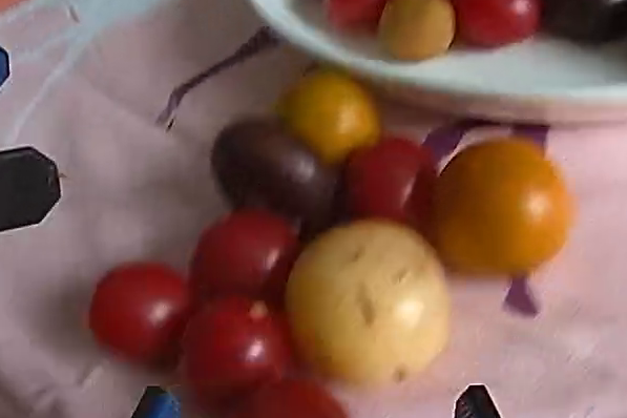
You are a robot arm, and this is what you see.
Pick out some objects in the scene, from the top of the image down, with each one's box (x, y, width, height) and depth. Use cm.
1. dark brown date: [211, 119, 127, 110]; 18.1 cm
2. red cherry tomato: [343, 137, 94, 92]; 18.0 cm
3. red cherry tomato: [189, 209, 109, 95]; 17.5 cm
4. yellow potato: [286, 221, 165, 164]; 14.9 cm
5. red cherry tomato: [87, 263, 105, 102]; 17.0 cm
6. red cherry tomato: [180, 296, 113, 113]; 15.6 cm

